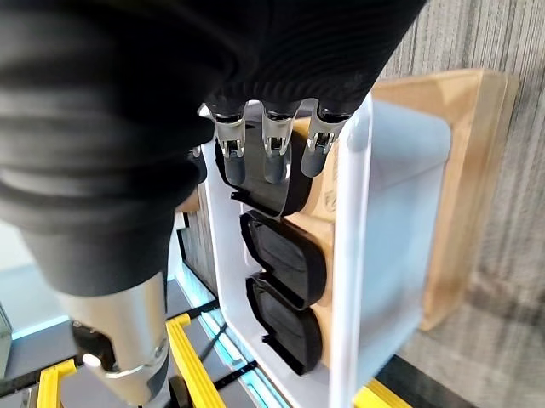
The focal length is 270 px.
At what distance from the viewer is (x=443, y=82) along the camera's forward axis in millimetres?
366

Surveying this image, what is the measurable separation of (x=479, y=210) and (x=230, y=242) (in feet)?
1.564

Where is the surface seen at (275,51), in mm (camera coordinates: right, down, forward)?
(4, -40, 64)

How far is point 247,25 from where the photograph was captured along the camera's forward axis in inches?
2.07

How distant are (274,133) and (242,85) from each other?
0.069 m

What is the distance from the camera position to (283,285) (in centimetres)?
53.2

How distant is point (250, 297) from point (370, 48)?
0.626 m

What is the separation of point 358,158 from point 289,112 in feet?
0.479

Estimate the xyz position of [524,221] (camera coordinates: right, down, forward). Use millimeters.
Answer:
(449, 5, 452)

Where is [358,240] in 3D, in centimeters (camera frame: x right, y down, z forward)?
(10.2, 2.3, 27.5)

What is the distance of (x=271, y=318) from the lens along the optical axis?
1.880ft

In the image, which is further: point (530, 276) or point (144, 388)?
point (530, 276)

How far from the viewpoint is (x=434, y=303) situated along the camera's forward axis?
488 millimetres

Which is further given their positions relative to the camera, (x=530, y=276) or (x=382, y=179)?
(x=530, y=276)

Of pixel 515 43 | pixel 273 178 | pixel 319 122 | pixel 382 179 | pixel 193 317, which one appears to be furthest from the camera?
pixel 193 317

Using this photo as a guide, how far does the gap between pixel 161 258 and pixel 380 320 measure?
0.397 m

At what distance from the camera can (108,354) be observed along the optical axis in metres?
0.069

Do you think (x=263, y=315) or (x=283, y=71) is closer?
(x=283, y=71)

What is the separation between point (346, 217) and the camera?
0.884 feet

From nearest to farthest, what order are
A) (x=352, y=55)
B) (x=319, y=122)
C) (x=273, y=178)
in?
(x=352, y=55)
(x=319, y=122)
(x=273, y=178)

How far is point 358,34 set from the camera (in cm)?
6.3

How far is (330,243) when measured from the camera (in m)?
0.385

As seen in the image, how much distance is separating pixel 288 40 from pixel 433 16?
23.10 inches
